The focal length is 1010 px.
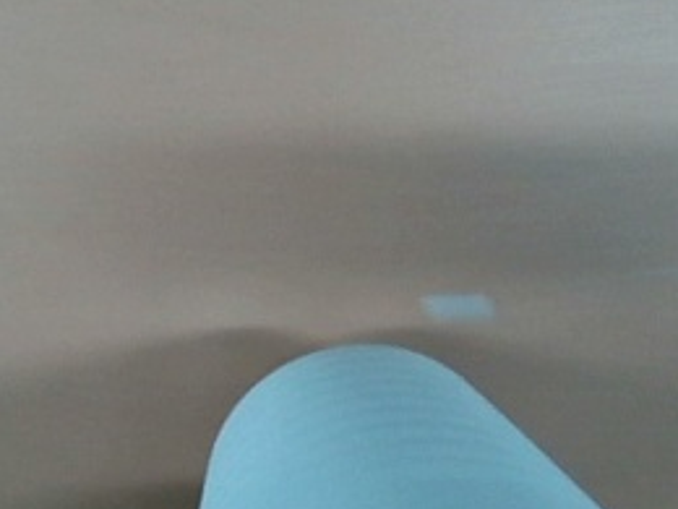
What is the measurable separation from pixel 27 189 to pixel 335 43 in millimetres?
69

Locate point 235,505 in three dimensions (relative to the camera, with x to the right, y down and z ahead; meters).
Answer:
(-0.016, 0.037, 0.150)

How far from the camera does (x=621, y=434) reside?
9.23 inches

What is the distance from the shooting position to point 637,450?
0.773 ft

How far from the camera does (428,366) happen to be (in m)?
0.209

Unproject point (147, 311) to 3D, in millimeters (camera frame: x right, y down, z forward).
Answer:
(-40, 12, 209)

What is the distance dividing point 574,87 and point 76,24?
0.105m

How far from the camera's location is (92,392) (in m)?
0.210

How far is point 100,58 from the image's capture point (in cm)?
20.0

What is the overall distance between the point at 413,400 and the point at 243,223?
6.0 centimetres

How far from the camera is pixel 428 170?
0.711 ft

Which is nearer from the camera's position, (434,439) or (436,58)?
(434,439)

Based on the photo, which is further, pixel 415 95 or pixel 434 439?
pixel 415 95

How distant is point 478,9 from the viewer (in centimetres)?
21.4

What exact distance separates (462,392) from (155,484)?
71mm

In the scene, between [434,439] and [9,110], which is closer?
[434,439]

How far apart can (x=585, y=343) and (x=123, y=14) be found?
0.400 ft

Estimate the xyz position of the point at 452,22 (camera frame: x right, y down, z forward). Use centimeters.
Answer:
(2.3, -4.8, 21.3)

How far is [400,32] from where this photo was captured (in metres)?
0.211

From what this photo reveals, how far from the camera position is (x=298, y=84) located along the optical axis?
209 mm

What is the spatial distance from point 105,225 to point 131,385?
1.35 inches
